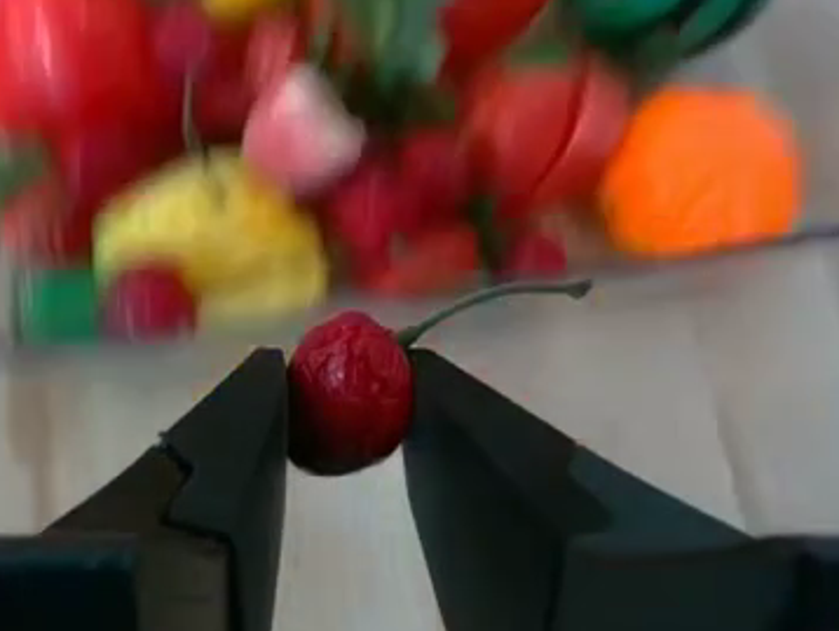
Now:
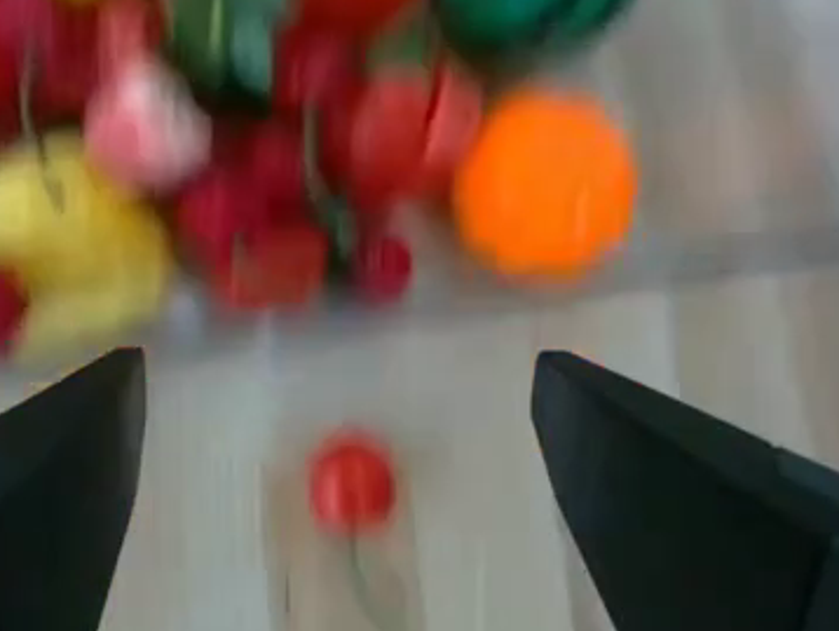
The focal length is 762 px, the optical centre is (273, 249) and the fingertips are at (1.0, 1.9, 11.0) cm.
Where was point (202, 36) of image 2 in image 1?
[363, 39]
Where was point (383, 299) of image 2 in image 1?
[541, 279]
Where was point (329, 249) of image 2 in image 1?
[481, 243]
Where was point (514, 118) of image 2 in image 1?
[663, 105]
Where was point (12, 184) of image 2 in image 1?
[177, 190]
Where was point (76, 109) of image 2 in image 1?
[234, 123]
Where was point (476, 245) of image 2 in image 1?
[632, 232]
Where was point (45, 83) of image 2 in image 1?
[205, 100]
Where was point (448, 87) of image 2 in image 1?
[594, 77]
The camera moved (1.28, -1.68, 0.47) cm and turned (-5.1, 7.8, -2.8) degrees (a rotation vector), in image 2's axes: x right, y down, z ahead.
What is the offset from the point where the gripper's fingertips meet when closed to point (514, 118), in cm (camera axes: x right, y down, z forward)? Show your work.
Same point in image 1: (663, 105)
Lens distortion: small
With the camera's turn undone = (663, 105) rotated by (5.1, -7.8, 2.8) degrees = (554, 60)
Shift in y = 60 - 118 = -58 px
Pixels from centre = 60 - 249 = -189 px
Depth = (focal length * move down - pixels from centre * move ahead) / shift = (762 * (-1.68) - (-189) * 0.47) / (-58) = (-1280.16 - (-88.83)) / (-58) = -1191.33 / (-58) = 20.5 cm
Right of the camera = (x - centre x) * depth / focal length = (514 - 273) * 20.5 / 762 = 6.5 cm
Down from the camera = (y - centre y) * depth / focal length = (118 - 249) * 20.5 / 762 = -3.5 cm
Offset = (right, down, depth) - fingertips = (6.5, -3.5, 20.5) - (1.0, 1.9, 11.0) = (5.5, -5.4, 9.5) cm
Between the fingers? no
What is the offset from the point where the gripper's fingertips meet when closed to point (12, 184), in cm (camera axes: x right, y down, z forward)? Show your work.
Same point in image 1: (177, 190)
Lens distortion: small
With the camera's turn undone = (177, 190) rotated by (5.1, -7.8, 2.8) degrees = (72, 111)
Shift in y = 111 - 184 = -73 px
Pixels from centre = 111 - 249 = -138 px
Depth = (focal length * move down - pixels from centre * move ahead) / shift = (762 * (-1.68) - (-138) * 0.47) / (-73) = (-1280.16 - (-64.86)) / (-73) = -1215.3 / (-73) = 16.6 cm
Right of the camera = (x - centre x) * depth / focal length = (12 - 273) * 16.6 / 762 = -5.7 cm
Down from the camera = (y - centre y) * depth / focal length = (184 - 249) * 16.6 / 762 = -1.4 cm
Offset = (right, down, depth) - fingertips = (-5.7, -1.4, 16.6) - (1.0, 1.9, 11.0) = (-6.7, -3.3, 5.6) cm
Between the fingers? no
